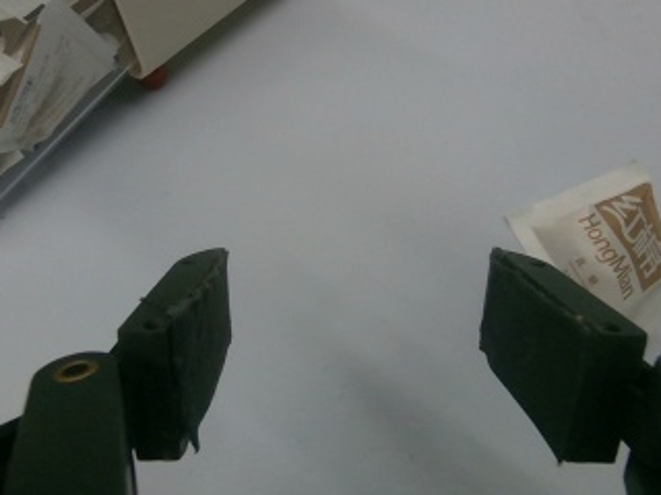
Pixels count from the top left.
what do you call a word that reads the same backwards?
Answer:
a palindrome
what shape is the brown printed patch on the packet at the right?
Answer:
roughly rectangular
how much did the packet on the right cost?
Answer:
Can't tell its price from a photo.
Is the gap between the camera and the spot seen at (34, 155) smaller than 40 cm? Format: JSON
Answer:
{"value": true}
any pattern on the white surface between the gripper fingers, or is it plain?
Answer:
plain, just faint shadows
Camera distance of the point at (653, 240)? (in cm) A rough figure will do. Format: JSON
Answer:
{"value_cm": 14}
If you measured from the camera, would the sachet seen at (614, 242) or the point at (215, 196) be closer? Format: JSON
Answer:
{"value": "sachet seen at (614, 242)"}
